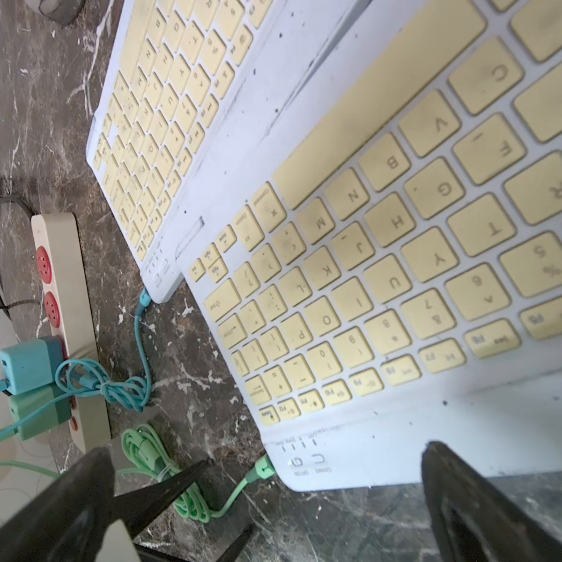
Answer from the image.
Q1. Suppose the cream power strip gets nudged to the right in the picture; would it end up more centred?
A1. yes

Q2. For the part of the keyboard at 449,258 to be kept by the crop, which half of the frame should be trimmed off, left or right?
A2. left

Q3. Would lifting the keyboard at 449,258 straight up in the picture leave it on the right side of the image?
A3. yes

